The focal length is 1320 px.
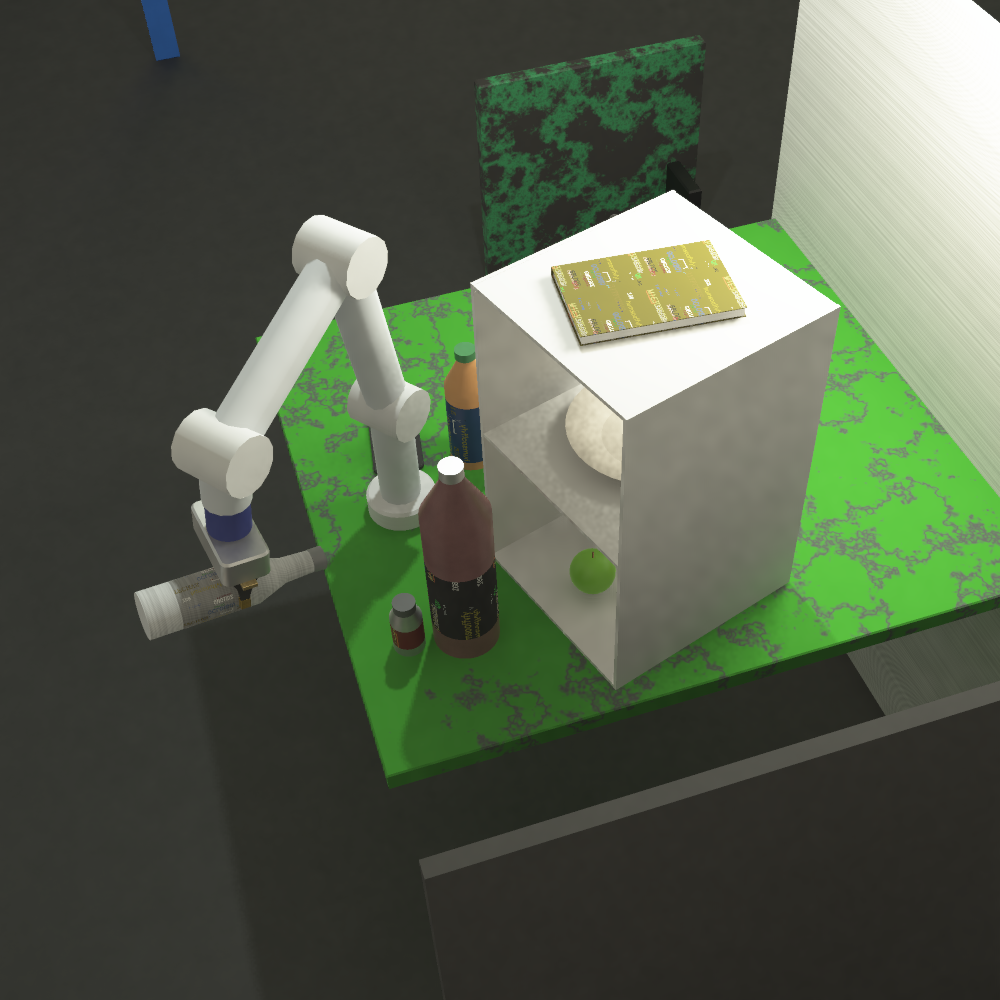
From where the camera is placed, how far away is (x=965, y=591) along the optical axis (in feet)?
5.747

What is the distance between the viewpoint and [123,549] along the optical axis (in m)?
2.768

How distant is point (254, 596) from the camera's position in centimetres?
160.3

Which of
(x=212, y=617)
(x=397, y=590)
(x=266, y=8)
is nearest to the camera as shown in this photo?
(x=212, y=617)

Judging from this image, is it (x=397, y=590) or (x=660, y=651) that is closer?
(x=660, y=651)

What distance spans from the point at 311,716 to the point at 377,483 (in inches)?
29.22

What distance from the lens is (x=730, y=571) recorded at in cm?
165.6

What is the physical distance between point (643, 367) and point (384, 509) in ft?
1.912

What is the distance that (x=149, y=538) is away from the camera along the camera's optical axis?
278.6 cm

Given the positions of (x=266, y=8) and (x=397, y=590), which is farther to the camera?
(x=266, y=8)

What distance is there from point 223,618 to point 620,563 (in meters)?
1.343

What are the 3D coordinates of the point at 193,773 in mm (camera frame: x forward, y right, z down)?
(2390, -554, 494)

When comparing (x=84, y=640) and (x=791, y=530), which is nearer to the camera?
(x=791, y=530)

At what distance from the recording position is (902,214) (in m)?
1.923

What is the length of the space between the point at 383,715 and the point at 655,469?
19.61 inches

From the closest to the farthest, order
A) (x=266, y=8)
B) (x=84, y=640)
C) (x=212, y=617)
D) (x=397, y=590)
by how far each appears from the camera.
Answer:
(x=212, y=617) → (x=397, y=590) → (x=84, y=640) → (x=266, y=8)

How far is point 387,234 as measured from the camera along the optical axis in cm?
349.2

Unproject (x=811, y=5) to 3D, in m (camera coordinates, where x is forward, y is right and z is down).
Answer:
(2.025, 0.477, -0.757)

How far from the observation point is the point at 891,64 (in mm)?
1851

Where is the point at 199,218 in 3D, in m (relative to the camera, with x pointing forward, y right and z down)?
(3.577, -0.812, -0.761)

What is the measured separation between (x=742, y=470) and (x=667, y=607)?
204mm

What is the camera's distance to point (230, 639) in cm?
259.5

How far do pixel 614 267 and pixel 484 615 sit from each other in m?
0.468
